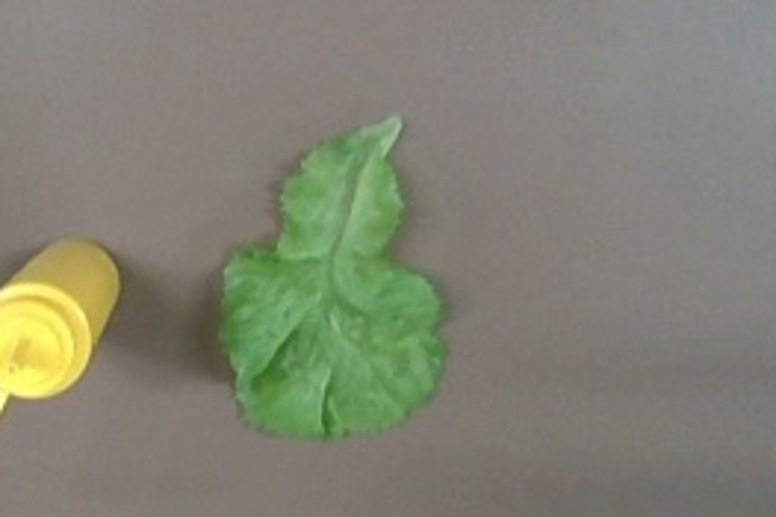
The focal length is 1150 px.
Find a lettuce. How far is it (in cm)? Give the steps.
Position in the image: (331, 302)
Edges: (295, 172), (359, 436)
Apparent span = sqrt((359 - 295)**2 + (436 - 172)**2) = 272 px
Physical span ~ 14.2 cm
Depth = focal length * physical span / apparent span = 1150 * 14.2 / 272 = 60.0 cm
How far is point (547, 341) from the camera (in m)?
0.600
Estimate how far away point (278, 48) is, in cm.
58.1
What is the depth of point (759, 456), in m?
0.606
